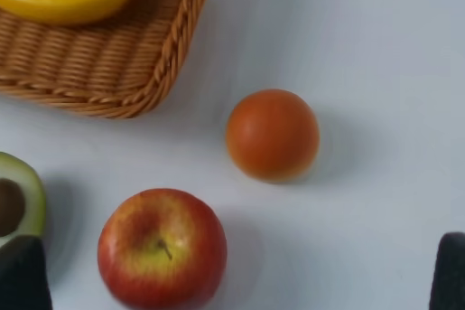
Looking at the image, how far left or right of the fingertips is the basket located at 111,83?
Left: 3.4 inches.
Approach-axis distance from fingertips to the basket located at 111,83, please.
12.0 inches.
